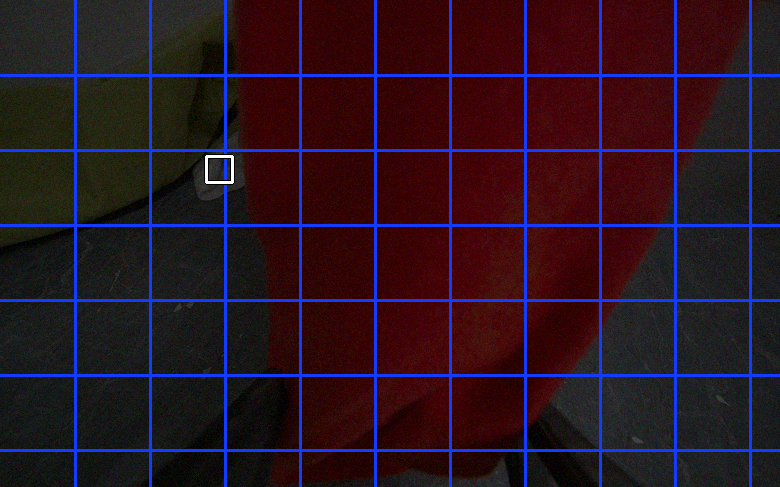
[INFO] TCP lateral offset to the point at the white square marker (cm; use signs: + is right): -17
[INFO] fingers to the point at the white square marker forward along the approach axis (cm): 21
